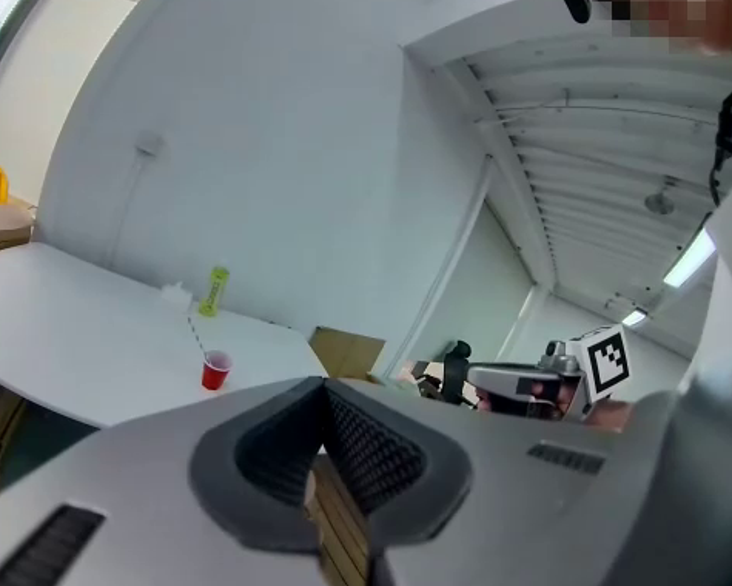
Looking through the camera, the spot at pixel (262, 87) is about 0.645 m away.
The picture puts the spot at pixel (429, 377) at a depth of 2.560 m.
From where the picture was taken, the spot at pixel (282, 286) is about 1.046 m away.
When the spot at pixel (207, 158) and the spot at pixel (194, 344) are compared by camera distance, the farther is the spot at pixel (207, 158).
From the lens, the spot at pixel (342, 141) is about 0.945 m away.
